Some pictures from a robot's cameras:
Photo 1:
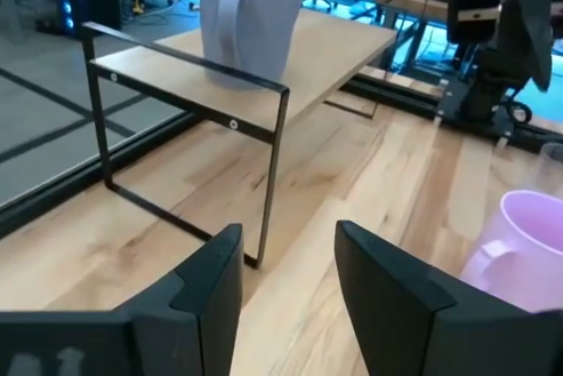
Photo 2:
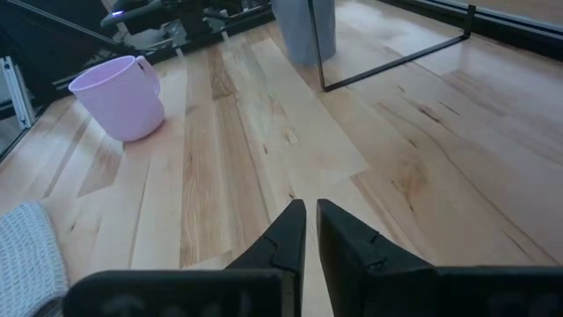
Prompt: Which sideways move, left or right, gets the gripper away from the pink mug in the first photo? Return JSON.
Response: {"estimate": "left"}

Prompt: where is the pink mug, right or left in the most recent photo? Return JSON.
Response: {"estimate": "left"}

